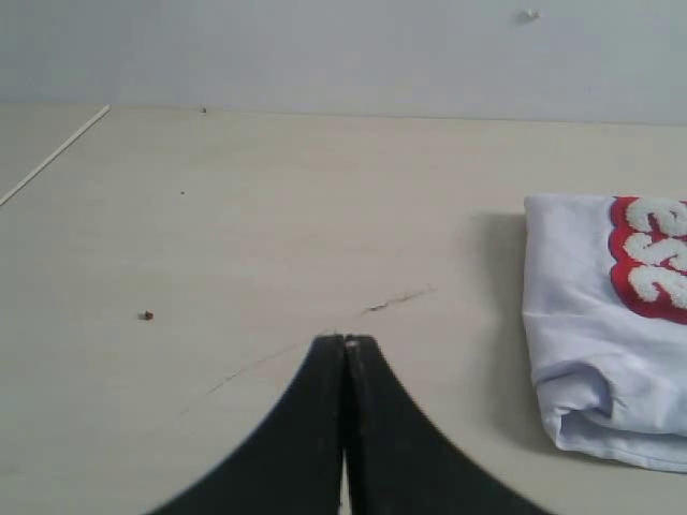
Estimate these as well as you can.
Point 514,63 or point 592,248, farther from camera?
point 514,63
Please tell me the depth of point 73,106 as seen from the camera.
approx. 27.5 in
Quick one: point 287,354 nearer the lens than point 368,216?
yes
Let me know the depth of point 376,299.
approx. 15.4 in
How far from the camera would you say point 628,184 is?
approx. 20.8 in
